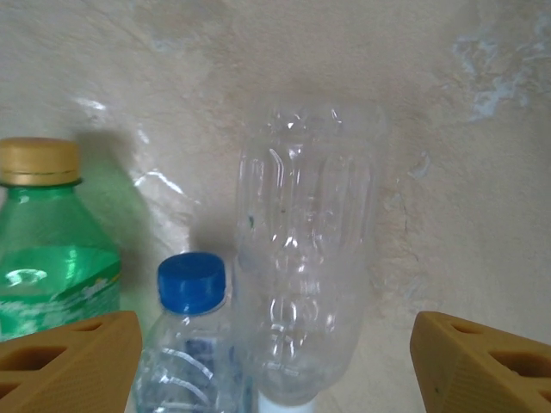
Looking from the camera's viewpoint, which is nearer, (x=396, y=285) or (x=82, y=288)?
(x=82, y=288)

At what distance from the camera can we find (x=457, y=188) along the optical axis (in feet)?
0.590

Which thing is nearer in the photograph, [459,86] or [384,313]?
[459,86]

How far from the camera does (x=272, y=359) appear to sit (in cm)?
18.1

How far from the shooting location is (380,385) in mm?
216

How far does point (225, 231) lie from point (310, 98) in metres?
0.084

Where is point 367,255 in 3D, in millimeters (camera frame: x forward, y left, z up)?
(191, -53, -29)

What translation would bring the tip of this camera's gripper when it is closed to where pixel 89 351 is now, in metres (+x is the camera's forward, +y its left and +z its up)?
(-0.023, 0.039, 0.003)

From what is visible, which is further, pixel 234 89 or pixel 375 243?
pixel 375 243

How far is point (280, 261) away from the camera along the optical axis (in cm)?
19.3

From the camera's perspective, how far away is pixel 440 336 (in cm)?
7.8

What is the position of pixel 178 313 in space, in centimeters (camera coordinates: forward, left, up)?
(15.5, 4.4, -5.0)

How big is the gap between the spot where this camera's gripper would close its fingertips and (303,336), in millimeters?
107

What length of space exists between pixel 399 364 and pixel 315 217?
112mm

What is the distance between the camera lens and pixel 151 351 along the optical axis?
159mm

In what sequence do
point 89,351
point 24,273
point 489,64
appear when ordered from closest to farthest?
1. point 89,351
2. point 24,273
3. point 489,64

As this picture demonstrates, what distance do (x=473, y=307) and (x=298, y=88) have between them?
16.3cm

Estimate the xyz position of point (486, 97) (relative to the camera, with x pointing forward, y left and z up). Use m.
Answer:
(0.167, -0.106, 0.053)

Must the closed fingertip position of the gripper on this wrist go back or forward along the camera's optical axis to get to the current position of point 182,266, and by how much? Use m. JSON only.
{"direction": "forward", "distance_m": 0.067}

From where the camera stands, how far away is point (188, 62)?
165 mm

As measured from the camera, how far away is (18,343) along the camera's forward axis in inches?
2.83

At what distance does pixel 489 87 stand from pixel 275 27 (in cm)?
10.9

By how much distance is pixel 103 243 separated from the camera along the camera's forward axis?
0.167 m

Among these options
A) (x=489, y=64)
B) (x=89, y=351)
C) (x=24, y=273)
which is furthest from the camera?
(x=489, y=64)

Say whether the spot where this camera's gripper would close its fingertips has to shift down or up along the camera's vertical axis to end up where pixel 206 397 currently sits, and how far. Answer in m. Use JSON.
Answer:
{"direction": "down", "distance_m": 0.056}

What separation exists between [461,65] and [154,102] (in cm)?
15.2
